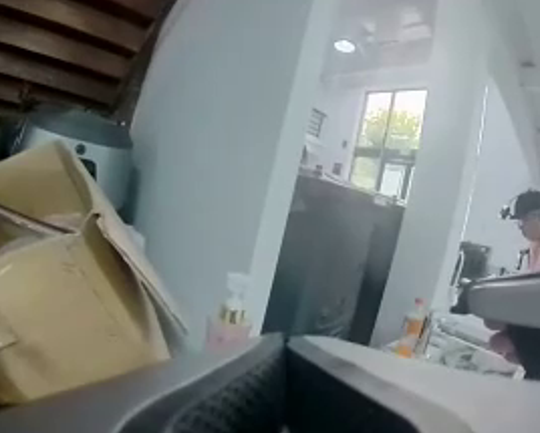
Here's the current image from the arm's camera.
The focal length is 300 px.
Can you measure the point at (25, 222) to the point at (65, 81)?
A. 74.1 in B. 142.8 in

A

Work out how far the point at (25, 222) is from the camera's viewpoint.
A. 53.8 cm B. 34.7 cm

A

